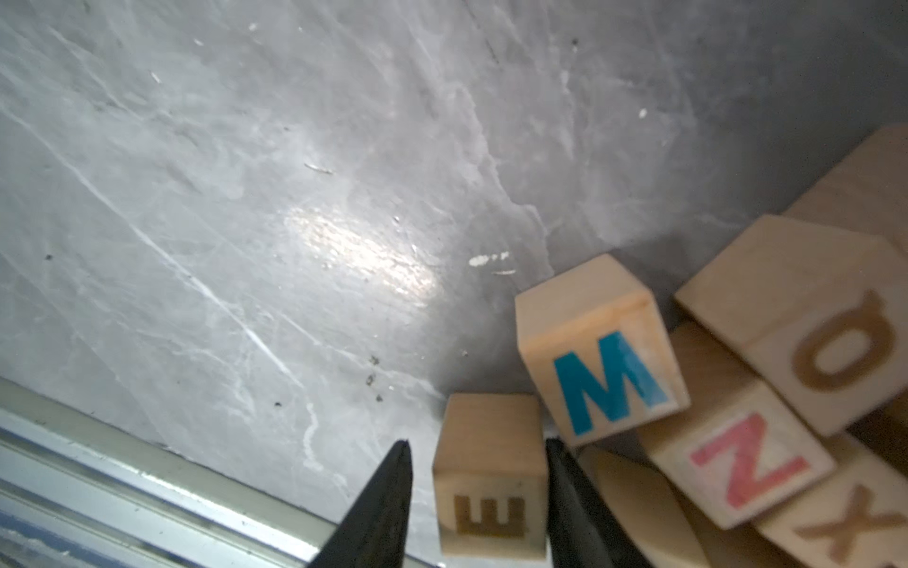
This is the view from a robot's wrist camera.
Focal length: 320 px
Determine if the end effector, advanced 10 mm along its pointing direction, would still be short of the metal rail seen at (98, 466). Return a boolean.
true
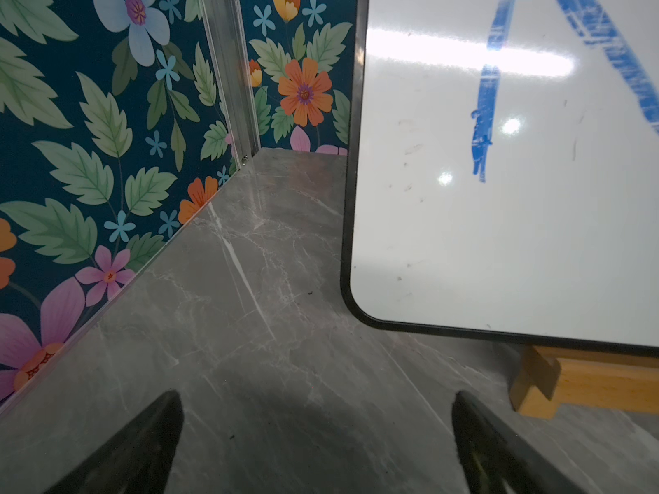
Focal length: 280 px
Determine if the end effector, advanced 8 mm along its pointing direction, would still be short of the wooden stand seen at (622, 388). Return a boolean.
true
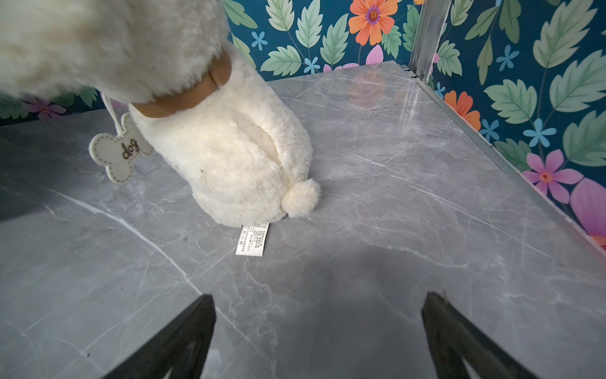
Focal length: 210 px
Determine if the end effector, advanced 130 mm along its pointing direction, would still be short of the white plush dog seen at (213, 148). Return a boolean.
false
